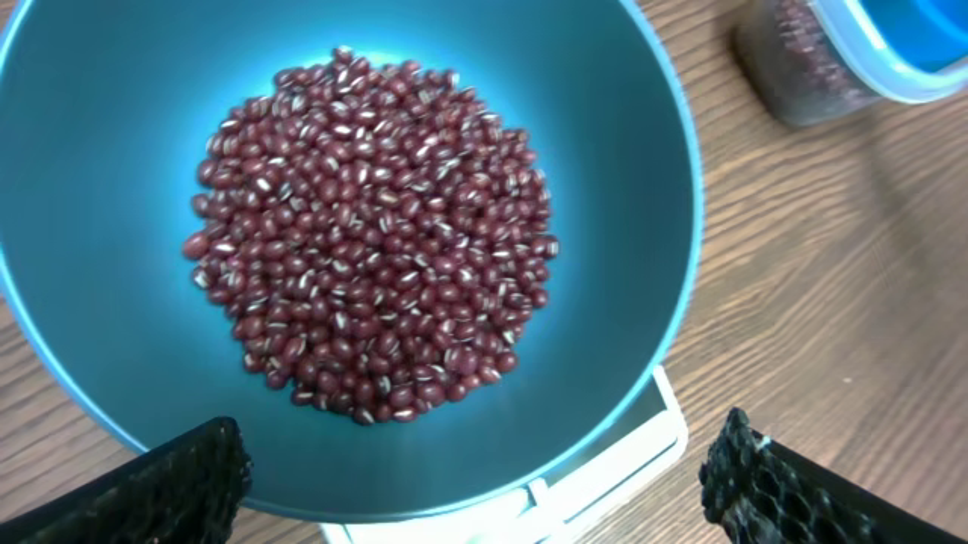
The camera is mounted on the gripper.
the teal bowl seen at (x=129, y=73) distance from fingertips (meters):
0.129
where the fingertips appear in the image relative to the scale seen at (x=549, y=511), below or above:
above
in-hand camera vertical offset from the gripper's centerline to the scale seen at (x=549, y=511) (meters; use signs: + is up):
-0.100
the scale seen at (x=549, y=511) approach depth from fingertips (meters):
0.063
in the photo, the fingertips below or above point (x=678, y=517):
above
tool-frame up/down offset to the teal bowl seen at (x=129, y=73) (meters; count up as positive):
0.063
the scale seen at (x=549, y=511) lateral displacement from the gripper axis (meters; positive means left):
-0.026
